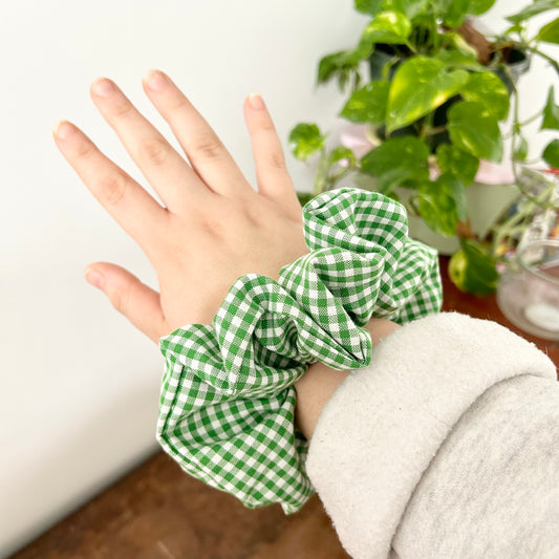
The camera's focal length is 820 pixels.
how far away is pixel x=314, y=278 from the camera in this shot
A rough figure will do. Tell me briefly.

I'd say 15 inches.

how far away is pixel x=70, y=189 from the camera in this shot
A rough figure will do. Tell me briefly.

I'd say 19 inches.

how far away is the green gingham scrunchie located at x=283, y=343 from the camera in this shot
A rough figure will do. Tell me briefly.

I'd say 15 inches.

